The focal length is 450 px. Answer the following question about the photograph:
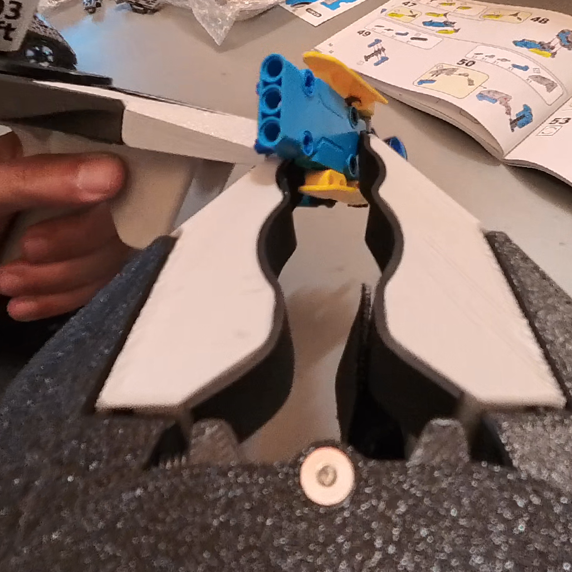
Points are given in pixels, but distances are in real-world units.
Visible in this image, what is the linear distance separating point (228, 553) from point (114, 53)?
445mm

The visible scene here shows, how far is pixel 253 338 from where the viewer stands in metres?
0.076

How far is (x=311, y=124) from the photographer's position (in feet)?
0.362

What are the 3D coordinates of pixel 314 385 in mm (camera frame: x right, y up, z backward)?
(15, -42, -223)

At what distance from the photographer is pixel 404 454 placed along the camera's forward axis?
197 millimetres

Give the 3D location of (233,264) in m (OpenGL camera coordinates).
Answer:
(-0.010, 0.005, -0.089)

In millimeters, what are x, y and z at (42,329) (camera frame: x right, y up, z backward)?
(-123, -17, -258)

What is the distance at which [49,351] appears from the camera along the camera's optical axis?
79 millimetres

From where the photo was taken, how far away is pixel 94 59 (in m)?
0.396

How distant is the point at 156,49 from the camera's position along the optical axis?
0.385m

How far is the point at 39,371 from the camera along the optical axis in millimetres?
76

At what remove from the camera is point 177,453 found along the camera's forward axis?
0.072 metres

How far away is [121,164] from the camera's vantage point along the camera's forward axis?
0.169 meters
